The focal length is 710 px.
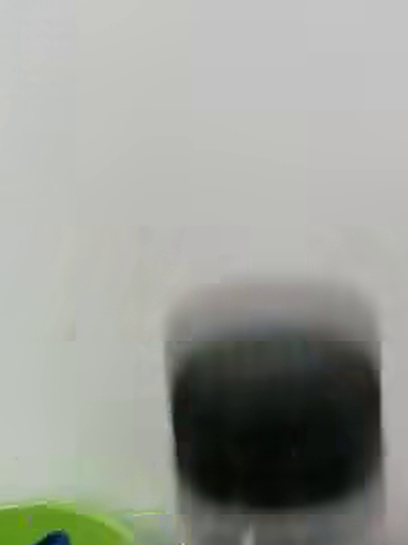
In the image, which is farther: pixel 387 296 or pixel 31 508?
pixel 31 508

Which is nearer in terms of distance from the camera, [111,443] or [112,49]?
[112,49]

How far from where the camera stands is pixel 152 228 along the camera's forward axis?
272 millimetres

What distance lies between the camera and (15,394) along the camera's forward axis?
0.371m

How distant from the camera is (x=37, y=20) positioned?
0.895 ft

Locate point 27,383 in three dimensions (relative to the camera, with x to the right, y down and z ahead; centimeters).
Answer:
(-8.7, 5.6, 36.1)

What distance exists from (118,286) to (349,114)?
0.124m

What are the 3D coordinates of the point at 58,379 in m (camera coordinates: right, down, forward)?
(-0.069, 0.052, 0.343)

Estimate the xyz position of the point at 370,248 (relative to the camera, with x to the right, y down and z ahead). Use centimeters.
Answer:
(5.4, -0.8, 22.6)

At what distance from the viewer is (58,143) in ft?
0.941

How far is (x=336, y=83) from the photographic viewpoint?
214 millimetres

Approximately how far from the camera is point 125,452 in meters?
0.332

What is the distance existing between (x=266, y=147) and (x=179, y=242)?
0.173ft

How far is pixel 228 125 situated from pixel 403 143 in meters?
0.060

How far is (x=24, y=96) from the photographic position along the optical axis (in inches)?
11.39

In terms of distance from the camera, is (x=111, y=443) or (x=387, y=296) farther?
(x=111, y=443)

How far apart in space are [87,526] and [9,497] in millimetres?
111

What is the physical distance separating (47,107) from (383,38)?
0.136 m

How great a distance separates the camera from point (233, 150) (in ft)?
0.792

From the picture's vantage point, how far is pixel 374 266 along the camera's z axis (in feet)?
0.745

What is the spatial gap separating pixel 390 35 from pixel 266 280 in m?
0.092
